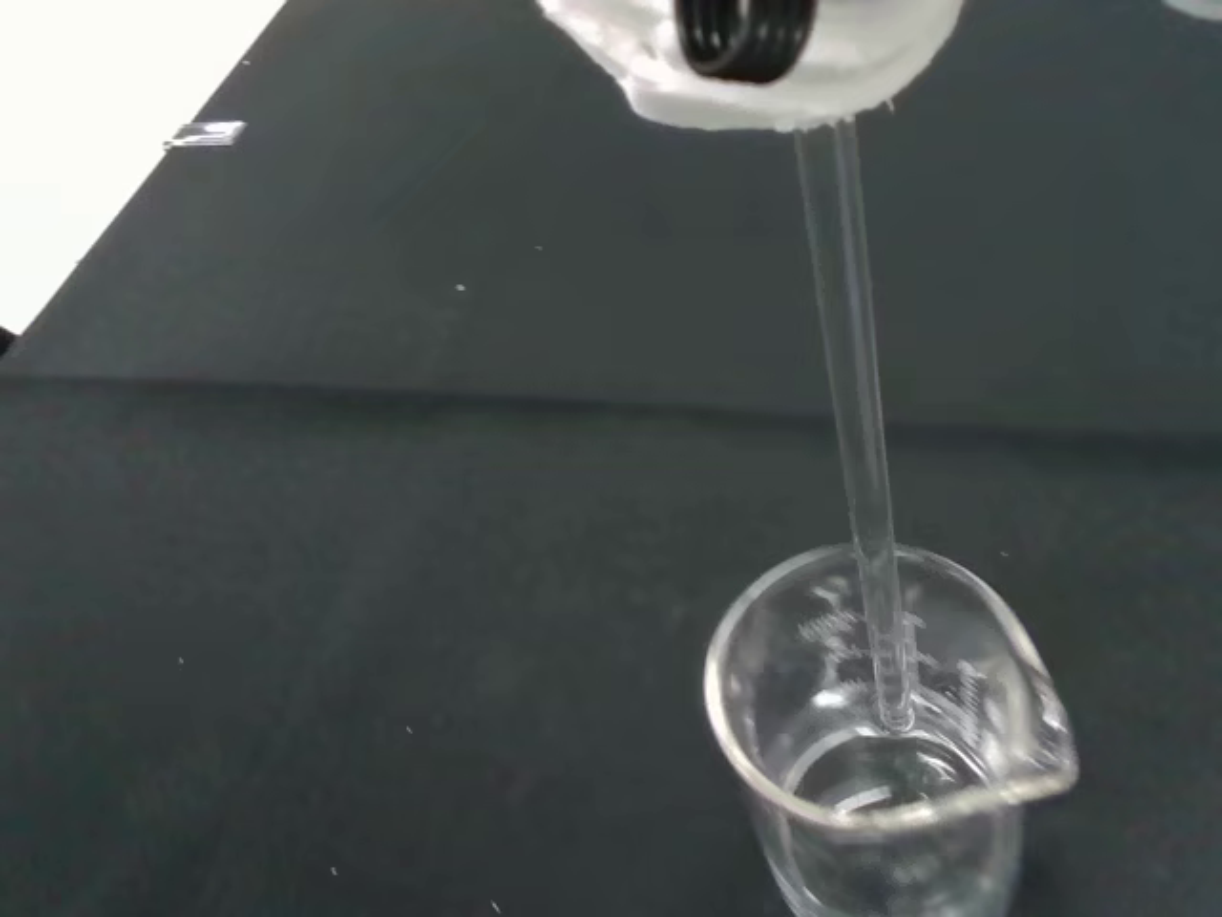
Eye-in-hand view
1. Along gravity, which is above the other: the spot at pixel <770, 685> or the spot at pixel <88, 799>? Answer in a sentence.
It's the spot at pixel <770, 685>.
